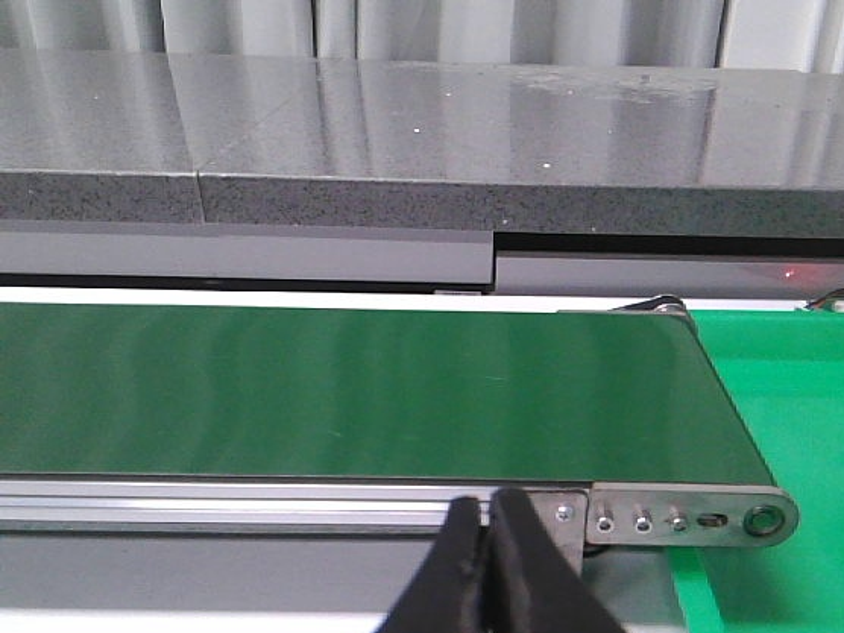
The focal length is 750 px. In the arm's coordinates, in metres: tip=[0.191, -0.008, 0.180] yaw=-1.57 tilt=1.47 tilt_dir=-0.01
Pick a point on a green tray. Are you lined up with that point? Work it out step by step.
Green tray: at (835, 629)
Going straight down, the gripper lands: below the picture
Offset right in the picture ≈ 0.152 m
Offset up in the picture ≈ 0.140 m
Picture right, in the arm's axes = (cos(yaw), sin(yaw)) = (cos(-1.57), sin(-1.57)) = (0.001, -1.000)
Picture up, in the arm's axes = (-sin(yaw), cos(yaw)) = (1.000, 0.001)
Move = offset right · picture right + offset up · picture up = 0.152 · (0.001, -1.000) + 0.140 · (1.000, 0.001) = (0.140, -0.152) m
Target = tip + move = (0.191, -0.008) + (0.140, -0.152) = (0.331, -0.160) m
Distance to move = √(0.140² + (-0.152)²) = 0.207 m
Lined up (within 0.02 m)? 0.207 ≥ 0.02, so no
